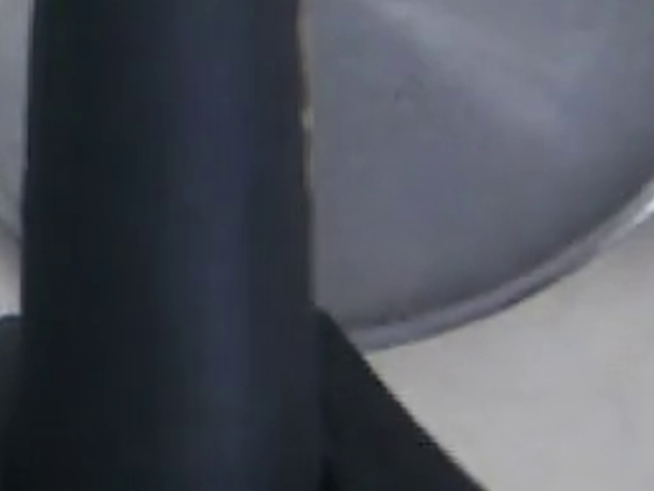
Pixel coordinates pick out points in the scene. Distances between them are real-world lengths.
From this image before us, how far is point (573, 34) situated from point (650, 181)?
44 mm

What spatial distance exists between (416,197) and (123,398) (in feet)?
0.640

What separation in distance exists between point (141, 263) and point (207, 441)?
0.039 ft

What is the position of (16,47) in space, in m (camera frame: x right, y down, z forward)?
(-0.081, -0.051, 0.321)

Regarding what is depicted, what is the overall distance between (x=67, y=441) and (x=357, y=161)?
204 millimetres

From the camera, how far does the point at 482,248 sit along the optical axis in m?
0.258

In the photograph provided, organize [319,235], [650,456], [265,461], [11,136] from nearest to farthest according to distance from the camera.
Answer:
[265,461] → [650,456] → [319,235] → [11,136]

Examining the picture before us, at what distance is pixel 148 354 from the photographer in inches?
3.19

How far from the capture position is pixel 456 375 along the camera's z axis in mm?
262

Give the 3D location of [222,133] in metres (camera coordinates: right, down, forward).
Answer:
(-0.007, -0.007, 0.085)

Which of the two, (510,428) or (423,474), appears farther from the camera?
(510,428)

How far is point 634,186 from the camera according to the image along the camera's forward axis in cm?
24.6

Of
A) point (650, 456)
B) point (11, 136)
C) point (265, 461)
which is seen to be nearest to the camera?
point (265, 461)

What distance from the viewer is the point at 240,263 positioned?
0.084 metres

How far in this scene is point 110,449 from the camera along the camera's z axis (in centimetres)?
8.1

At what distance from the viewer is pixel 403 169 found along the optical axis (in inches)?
10.90

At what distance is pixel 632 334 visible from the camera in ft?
0.832

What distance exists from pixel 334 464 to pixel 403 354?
177mm

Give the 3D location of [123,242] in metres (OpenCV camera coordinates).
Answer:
(-0.013, 0.000, 0.082)

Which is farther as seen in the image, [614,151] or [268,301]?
[614,151]

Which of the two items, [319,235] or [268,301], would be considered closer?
[268,301]

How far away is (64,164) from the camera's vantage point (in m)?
0.085
